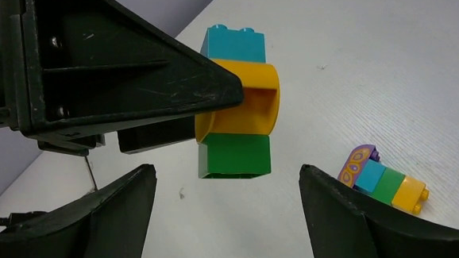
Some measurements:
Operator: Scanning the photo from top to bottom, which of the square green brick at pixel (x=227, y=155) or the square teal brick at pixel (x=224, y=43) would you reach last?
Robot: the square green brick
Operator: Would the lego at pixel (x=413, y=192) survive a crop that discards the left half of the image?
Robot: yes
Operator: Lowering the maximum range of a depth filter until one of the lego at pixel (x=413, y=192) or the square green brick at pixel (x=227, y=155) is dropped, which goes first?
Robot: the lego
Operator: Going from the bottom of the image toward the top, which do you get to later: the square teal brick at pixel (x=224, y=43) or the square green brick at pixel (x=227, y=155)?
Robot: the square teal brick
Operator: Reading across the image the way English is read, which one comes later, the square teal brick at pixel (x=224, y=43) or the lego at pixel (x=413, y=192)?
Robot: the lego
